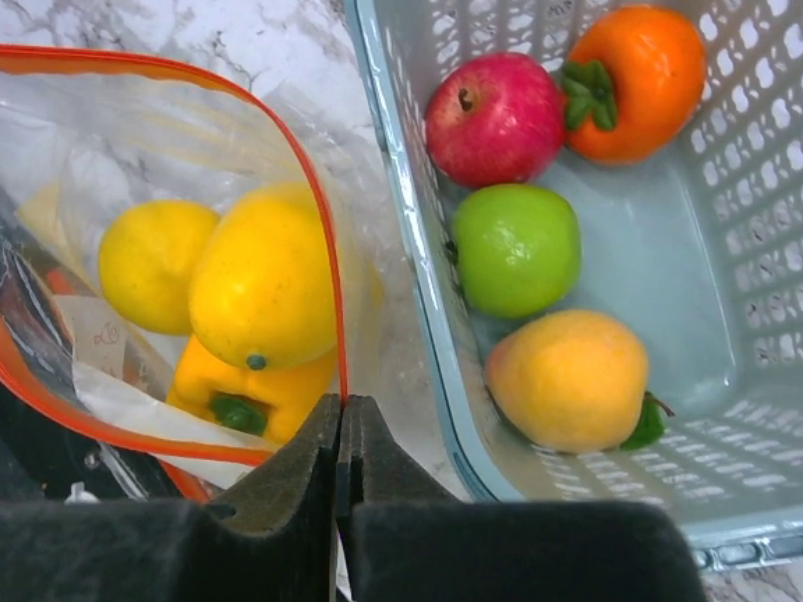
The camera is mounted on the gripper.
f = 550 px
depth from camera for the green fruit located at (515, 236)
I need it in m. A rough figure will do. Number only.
0.30

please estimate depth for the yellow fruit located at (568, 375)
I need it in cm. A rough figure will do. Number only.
28

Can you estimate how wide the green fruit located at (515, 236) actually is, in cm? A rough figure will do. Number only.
7

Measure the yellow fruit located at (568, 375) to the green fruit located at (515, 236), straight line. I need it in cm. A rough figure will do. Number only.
8

